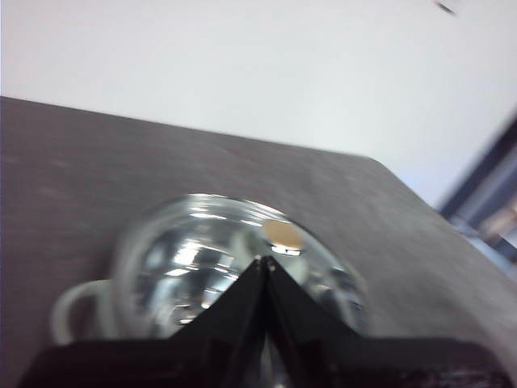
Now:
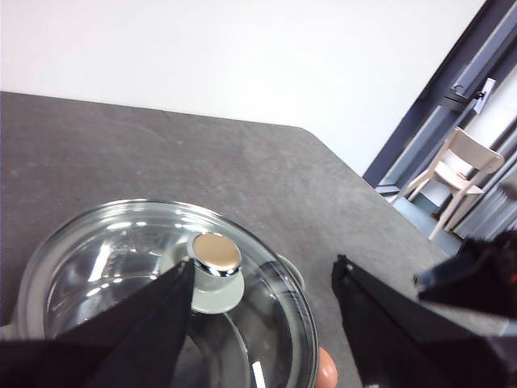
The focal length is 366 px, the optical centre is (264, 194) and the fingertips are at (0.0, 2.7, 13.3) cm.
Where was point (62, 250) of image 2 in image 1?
[153, 229]
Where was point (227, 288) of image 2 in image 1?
[291, 270]
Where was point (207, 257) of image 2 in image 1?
[274, 238]
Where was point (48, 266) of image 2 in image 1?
[141, 240]
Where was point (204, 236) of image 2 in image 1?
[272, 222]
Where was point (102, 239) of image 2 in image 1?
[184, 226]
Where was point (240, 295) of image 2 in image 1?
[304, 278]
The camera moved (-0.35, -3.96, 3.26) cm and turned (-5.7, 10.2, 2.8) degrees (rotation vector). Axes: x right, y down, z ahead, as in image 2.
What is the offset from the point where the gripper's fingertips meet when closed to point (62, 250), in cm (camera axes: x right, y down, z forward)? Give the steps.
In image 1: (153, 229)
Lens distortion: small
With the camera's turn undone = (153, 229) rotated by (5.7, -10.2, -2.8) degrees = (79, 201)
Disparity in y = 201 - 250 = -49 px
Pixels from centre = 201 - 194 = 7 px
Depth = (focal length × move down - pixels from centre × move ahead) / disparity = (366 × (-3.96) - 7 × 3.26) / (-49) = (-1449.36 - 22.82) / (-49) = -1472.18 / (-49) = 30.0 cm
Right of the camera ≈ -16.4 cm
Down from the camera ≈ 4.6 cm
From the fingertips = (right, down, depth) - fingertips = (-16.4, 4.6, 30.0) - (0.0, 2.7, 13.3) = (-16.4, 1.9, 16.7) cm
Between the fingers? no
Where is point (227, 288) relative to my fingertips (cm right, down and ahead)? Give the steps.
In image 1: (291, 270)
Lens distortion: small
With the camera's turn undone = (291, 270) rotated by (5.7, -10.2, -2.8) degrees = (228, 233)
Disparity in y = 233 - 288 = -55 px
Pixels from centre = 233 - 194 = 39 px
Depth = (focal length × move down - pixels from centre × move ahead) / disparity = (366 × (-3.96) - 39 × 3.26) / (-55) = (-1449.36 - 127.14) / (-55) = -1576.5 / (-55) = 28.7 cm
Right of the camera = (x - centre x) × depth / focal length = (227 - 264) × 28.7 / 366 = -2.9 cm
Down from the camera = (y - centre y) × depth / focal length = (288 - 194) × 28.7 / 366 = 7.4 cm
From the fingertips = (right, down, depth) - fingertips = (-2.9, 7.4, 28.7) - (0.0, 2.7, 13.3) = (-2.9, 4.7, 15.4) cm
Between the fingers? no
